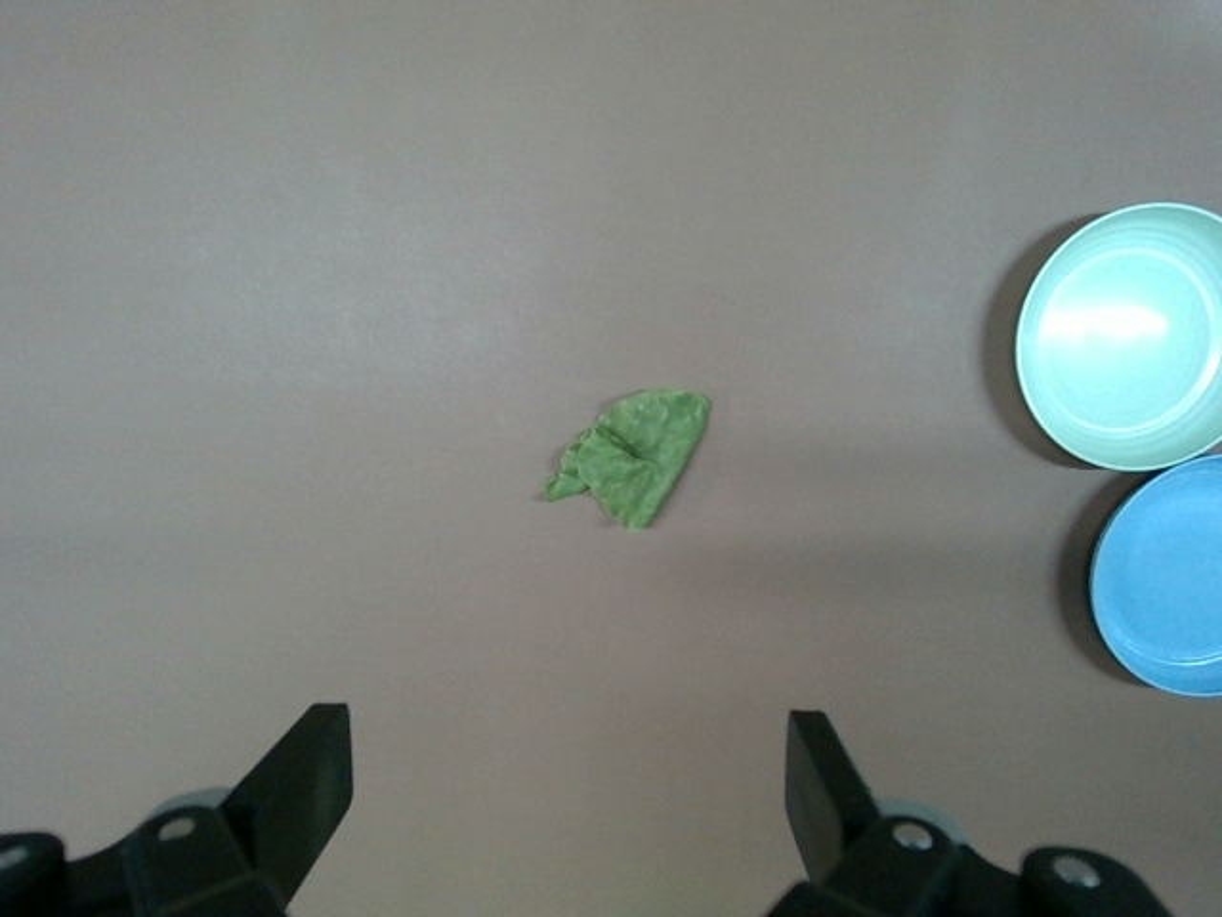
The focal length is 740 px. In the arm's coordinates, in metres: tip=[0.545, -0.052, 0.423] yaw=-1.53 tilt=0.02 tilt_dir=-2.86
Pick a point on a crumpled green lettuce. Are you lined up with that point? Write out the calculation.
Crumpled green lettuce: pixel (634, 455)
Spot straight below the gripper: (602, 490)
Gap right in the image: about 0.025 m
Gap up in the image: about 0.027 m
Image right, in the arm's axes = (cos(yaw), sin(yaw)) = (cos(-1.53), sin(-1.53)) = (0.041, -0.999)
Image up, in the arm's axes = (-sin(yaw), cos(yaw)) = (0.999, 0.041)
Move = gap right * image right + gap up * image up = 0.025 * (0.041, -0.999) + 0.027 * (0.999, 0.041) = (0.028, -0.024) m
Goal = tip + move = (0.545, -0.052) + (0.028, -0.024) = (0.573, -0.076) m
Length of the move = sqrt(0.028^2 + (-0.024)^2) = 0.037 m
Lined up (within 0.02 m)? 0.037 >= 0.02, so no
